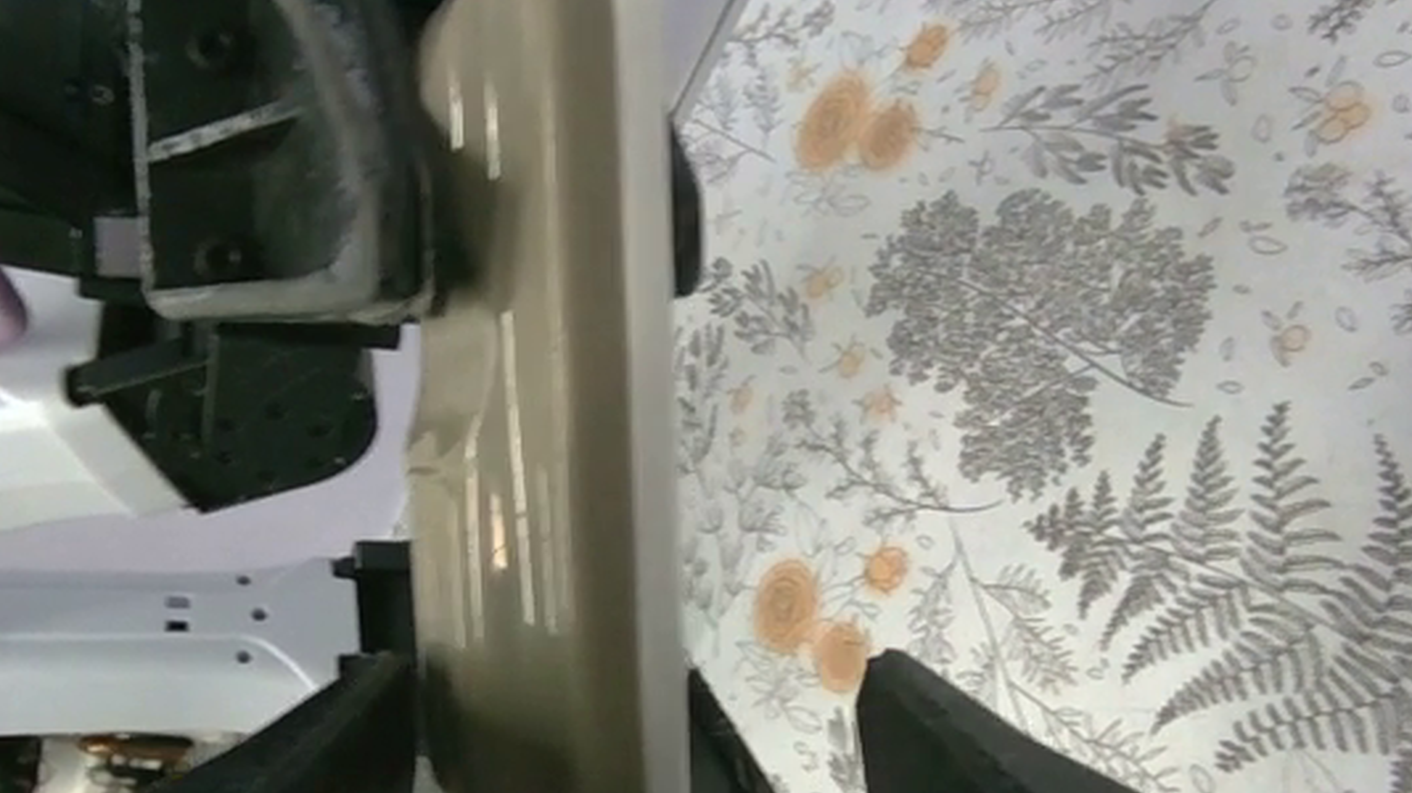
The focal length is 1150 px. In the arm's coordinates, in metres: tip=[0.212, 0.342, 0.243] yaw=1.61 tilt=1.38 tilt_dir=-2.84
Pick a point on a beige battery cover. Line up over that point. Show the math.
Beige battery cover: at (543, 487)
Spot straight below the gripper: (636, 674)
Gap right in the image ≈ 0.026 m, after correcting for the viewing angle (in raw pixels, the point is left of the landing spot)
Gap up in the image ≈ 0.009 m
Image right, in the arm's axes = (cos(yaw), sin(yaw)) = (cos(1.61), sin(1.61)) = (-0.039, 0.999)
Image up, in the arm's axes = (-sin(yaw), cos(yaw)) = (-0.999, -0.039)
Move = gap right × image right + gap up × image up = 0.026 × (-0.039, 0.999) + 0.009 × (-0.999, -0.039) = (-0.010, 0.026) m
Target = tip + move = (0.212, 0.342) + (-0.010, 0.026) = (0.202, 0.368) m
Length of the move = √((-0.010)² + 0.026²) = 0.028 m
Lined up already (within 0.02 m)? 0.028 ≥ 0.02, so no
